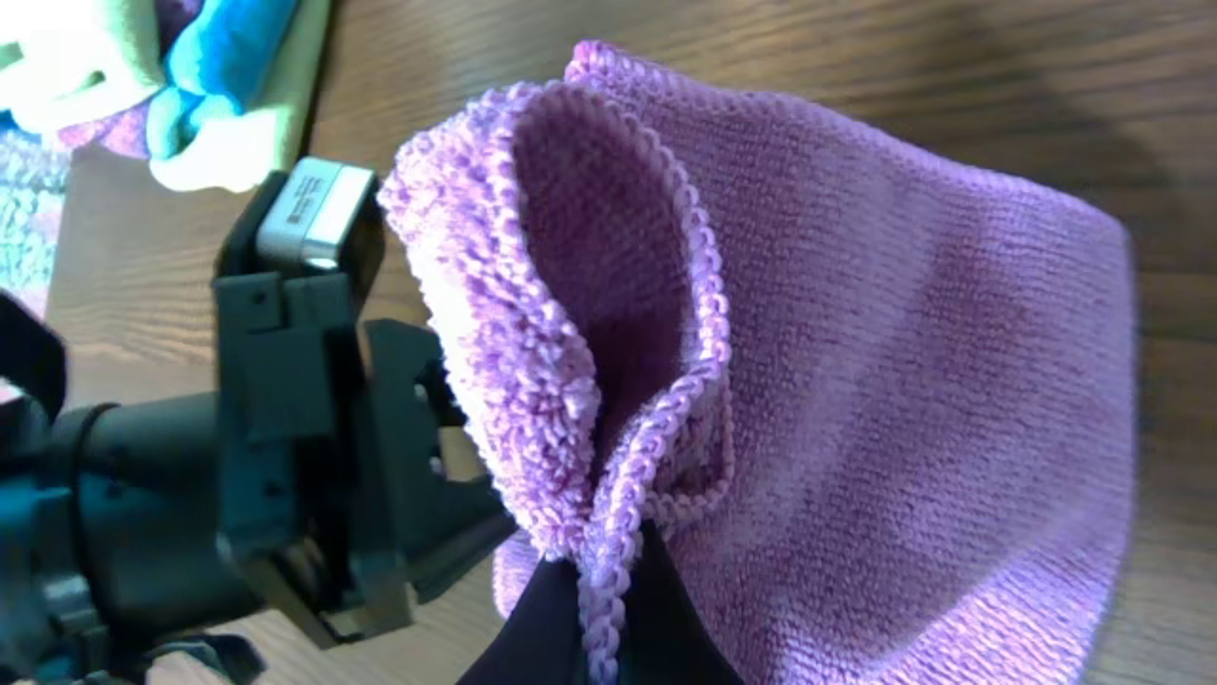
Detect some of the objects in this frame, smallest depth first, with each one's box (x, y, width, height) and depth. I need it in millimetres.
blue towel: [146, 0, 151, 158], 300 mm
green towel: [0, 0, 165, 133], 304 mm
green towel: [150, 0, 179, 192], 342 mm

